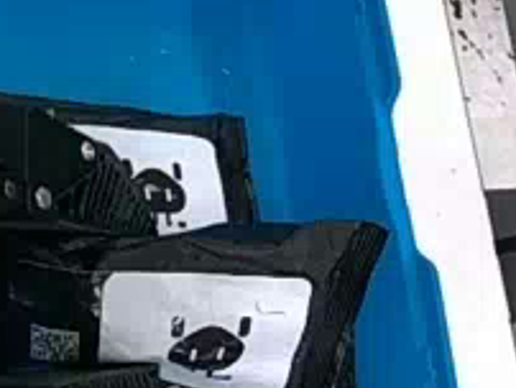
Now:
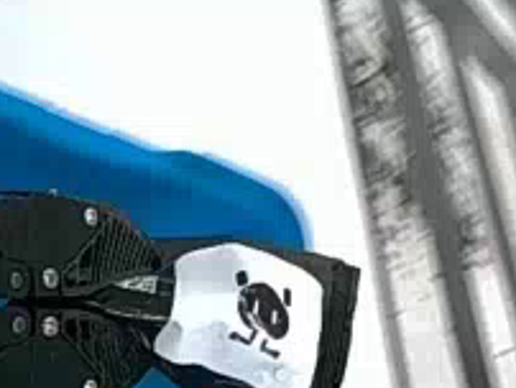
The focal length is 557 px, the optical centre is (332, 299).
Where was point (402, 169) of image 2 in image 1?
out of view
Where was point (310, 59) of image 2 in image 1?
out of view
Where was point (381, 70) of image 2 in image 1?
out of view
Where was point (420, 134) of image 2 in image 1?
out of view
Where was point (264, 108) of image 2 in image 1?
out of view
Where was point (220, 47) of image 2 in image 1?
out of view
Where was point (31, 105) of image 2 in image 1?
out of view
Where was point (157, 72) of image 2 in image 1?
out of view
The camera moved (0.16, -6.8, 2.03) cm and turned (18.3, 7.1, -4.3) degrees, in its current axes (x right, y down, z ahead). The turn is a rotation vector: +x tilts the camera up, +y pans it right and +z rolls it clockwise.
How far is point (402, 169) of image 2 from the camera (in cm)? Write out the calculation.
Match in image 1: out of view, so can't triangulate
Estimated depth ~ 236.7 cm
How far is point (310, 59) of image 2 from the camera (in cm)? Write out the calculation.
Match in image 1: out of view, so can't triangulate
Estimated depth ~ 51.4 cm
